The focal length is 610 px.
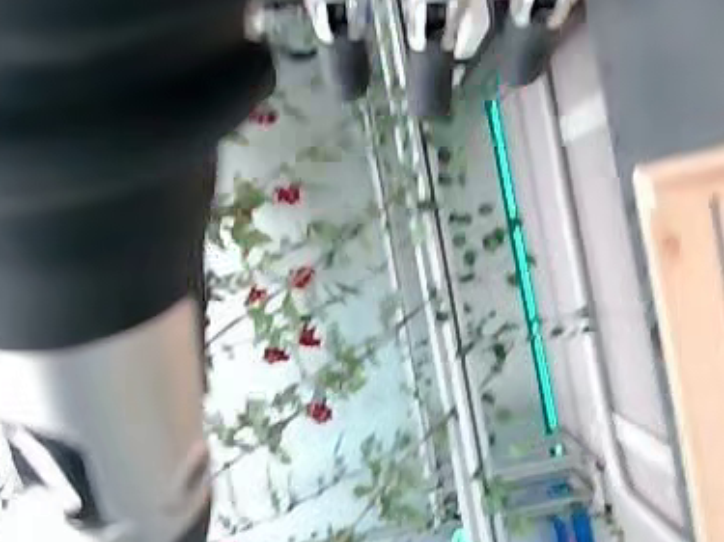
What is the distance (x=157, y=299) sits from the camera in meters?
0.072

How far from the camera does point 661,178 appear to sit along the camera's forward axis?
418 millimetres

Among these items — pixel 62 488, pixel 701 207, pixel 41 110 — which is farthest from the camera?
pixel 701 207

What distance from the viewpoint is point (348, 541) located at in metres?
1.044

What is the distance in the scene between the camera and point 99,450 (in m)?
0.076

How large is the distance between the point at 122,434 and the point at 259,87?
46 millimetres

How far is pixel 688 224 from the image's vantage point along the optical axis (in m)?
0.447

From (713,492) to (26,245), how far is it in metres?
0.506

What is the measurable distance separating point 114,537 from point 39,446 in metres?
0.018

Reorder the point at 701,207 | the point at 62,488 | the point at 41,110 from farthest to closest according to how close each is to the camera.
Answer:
the point at 701,207 > the point at 62,488 > the point at 41,110

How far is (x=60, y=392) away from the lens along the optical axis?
7.2 centimetres

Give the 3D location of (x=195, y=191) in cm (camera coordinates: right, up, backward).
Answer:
(-2.0, 0.9, -7.1)

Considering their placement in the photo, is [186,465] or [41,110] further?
[186,465]

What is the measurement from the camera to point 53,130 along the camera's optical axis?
55 millimetres

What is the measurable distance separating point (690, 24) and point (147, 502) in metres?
0.607

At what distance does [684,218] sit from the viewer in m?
0.446

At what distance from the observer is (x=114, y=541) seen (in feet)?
0.279

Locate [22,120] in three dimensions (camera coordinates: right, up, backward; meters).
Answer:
(-0.031, 0.014, -0.054)

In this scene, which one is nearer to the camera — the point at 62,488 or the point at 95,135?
the point at 95,135

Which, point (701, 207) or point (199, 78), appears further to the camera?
point (701, 207)

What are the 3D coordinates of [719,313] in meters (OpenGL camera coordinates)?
(0.256, -0.030, -0.450)
